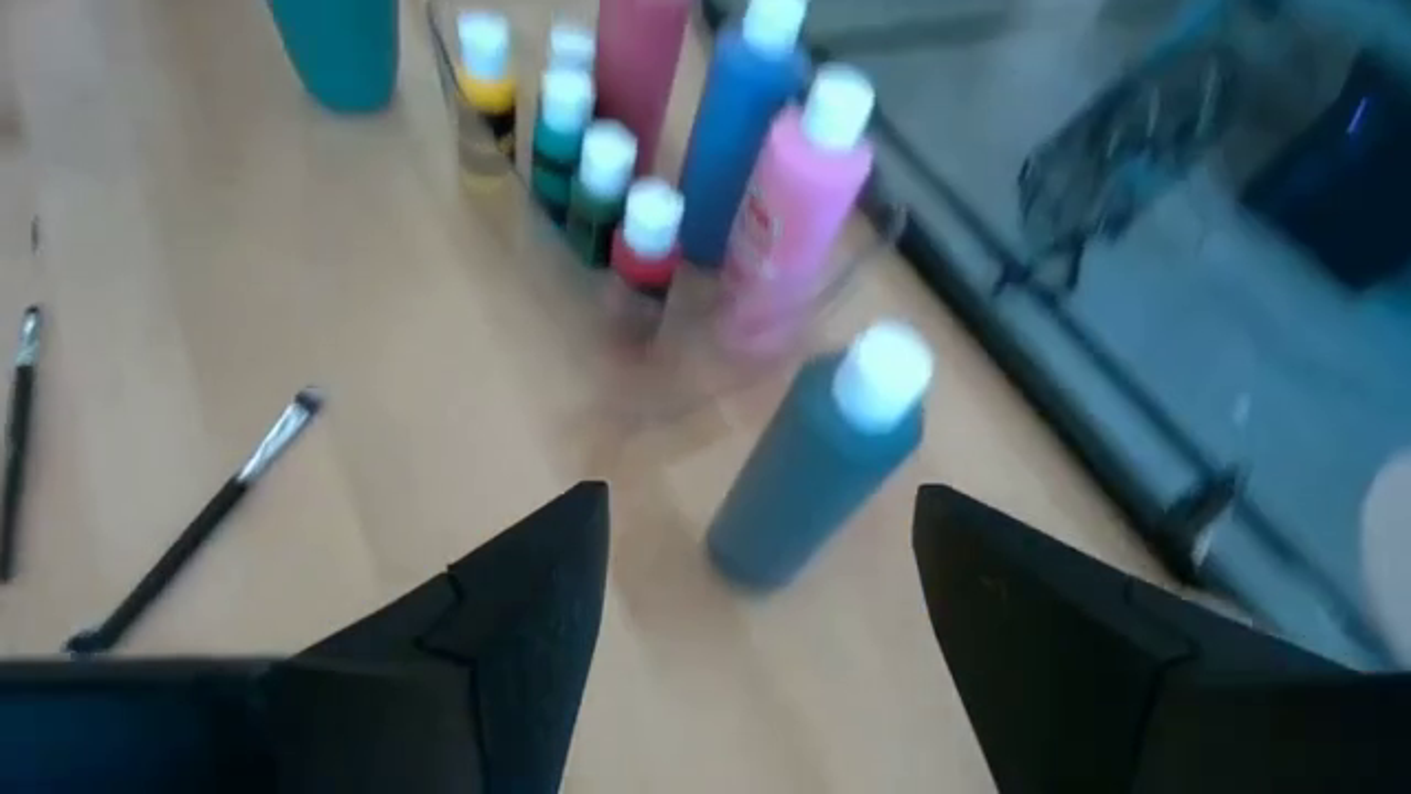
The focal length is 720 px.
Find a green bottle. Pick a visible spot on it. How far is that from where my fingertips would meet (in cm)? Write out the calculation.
Where the fingertips would meet: at (771, 515), depth ≈ 10.9 cm
Green bottle: at (609, 144), depth ≈ 34.9 cm
Forward = object depth - fingertip depth = 34.9 - 10.9 = 24.0 cm
Right of the fingertips ≈ -5.5 cm
Down from the fingertips ≈ -13.9 cm
Distance = sqrt(forward^2 + right^2 + down^2) = sqrt(24.0^2 + (-5.5)^2 + (-13.9)^2) = 28.3 cm
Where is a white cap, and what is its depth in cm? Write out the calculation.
Pixel: (885, 371)
Edges: (843, 414), (921, 336)
Size in the image = sqrt((921 - 843)^2 + (414 - 336)^2) = 110 px
Actual size ≈ 3.7 cm
Depth = focal length * actual size / size in the image = 720 * 3.7 / 110 = 24.2 cm
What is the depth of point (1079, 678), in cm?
6.8
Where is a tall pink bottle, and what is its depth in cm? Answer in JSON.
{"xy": [629, 102], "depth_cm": 42.4}
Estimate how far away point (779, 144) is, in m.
0.321
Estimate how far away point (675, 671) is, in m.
0.321
